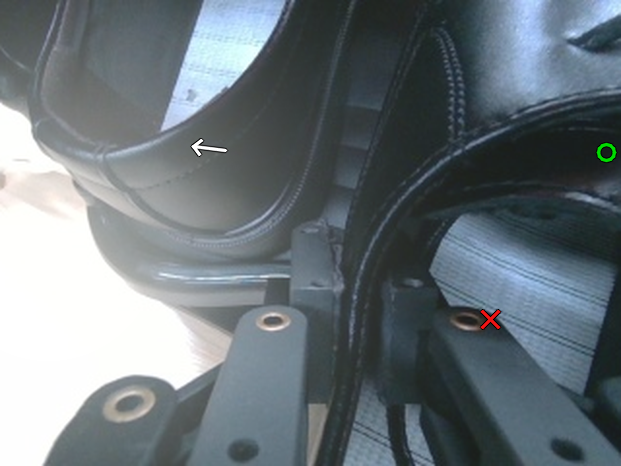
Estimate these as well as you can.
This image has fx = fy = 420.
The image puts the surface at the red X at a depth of 0.07 meters.
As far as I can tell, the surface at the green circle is 0.07 meters from the camera.
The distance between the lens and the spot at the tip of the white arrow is 0.11 meters.
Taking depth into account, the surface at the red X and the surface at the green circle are 0.03 meters apart.
